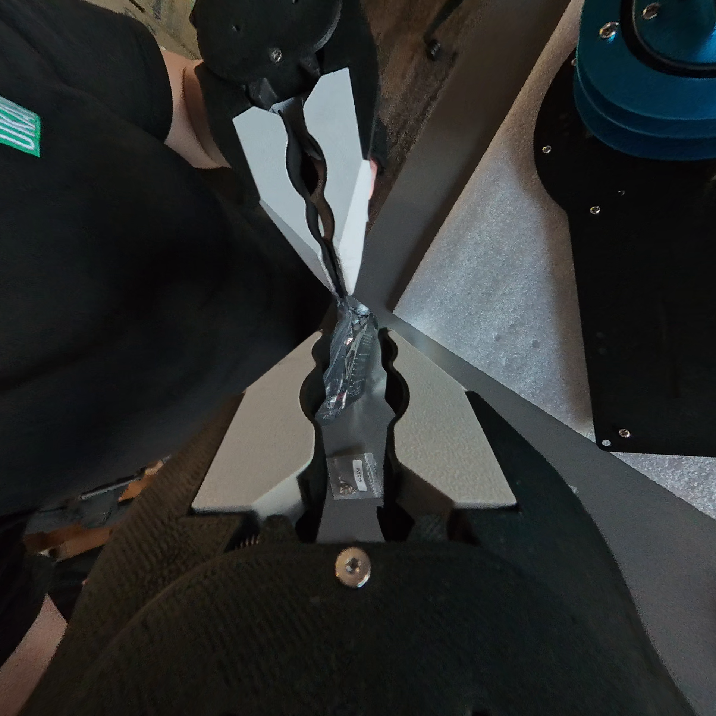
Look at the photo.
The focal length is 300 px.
What is the Euclidean distance between the spot at [468, 170] and the spot at [491, 551], in m? A rough figure will do.
roughly 0.28 m
depth from camera for the spot at [249, 104]
Answer in m. A rough figure will do.
roughly 0.15 m
How far into the scene is the spot at [652, 648], counting from the camera, in m? A rough figure will do.
roughly 0.04 m
Which sits closer to the camera, the spot at [512, 27] or the spot at [658, 174], in this frame?
the spot at [658, 174]
whats closer to the camera the spot at [28, 128] or the spot at [491, 551]
the spot at [491, 551]
how far apart the spot at [658, 174] and the spot at [652, 648]
Answer in m. A rough figure will do.
roughly 0.24 m
